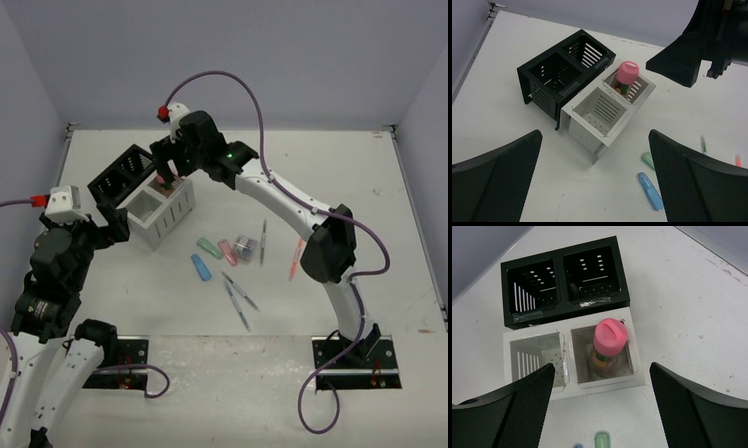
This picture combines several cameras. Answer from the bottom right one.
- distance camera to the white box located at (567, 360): 24.2cm
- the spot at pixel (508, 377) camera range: 24.7cm
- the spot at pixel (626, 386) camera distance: 23.0cm
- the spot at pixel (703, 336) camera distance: 35.5cm
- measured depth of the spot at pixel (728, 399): 7.5cm
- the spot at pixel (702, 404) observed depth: 7.1cm
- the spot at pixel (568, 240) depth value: 42.8cm
